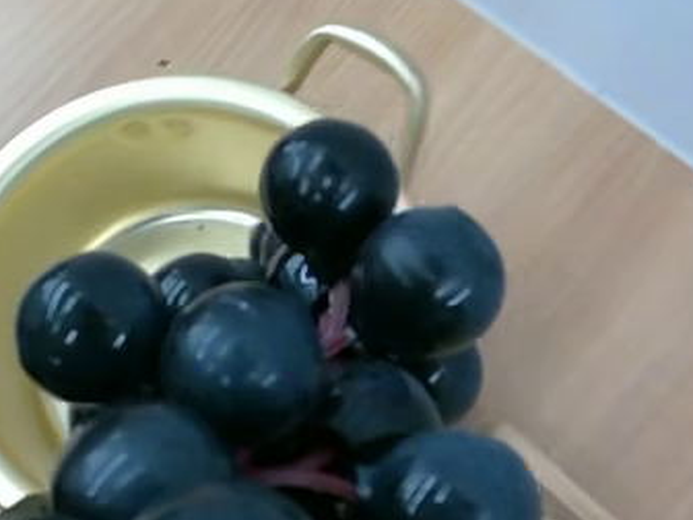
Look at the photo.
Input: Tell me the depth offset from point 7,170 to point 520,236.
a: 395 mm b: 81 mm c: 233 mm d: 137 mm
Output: b
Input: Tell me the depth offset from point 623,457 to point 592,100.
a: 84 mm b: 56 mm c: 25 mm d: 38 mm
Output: b
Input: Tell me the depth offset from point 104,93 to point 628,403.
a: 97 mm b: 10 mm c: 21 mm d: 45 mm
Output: d
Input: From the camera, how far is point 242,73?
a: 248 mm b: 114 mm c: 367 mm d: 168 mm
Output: c
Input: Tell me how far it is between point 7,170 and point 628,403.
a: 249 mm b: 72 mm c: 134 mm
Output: a
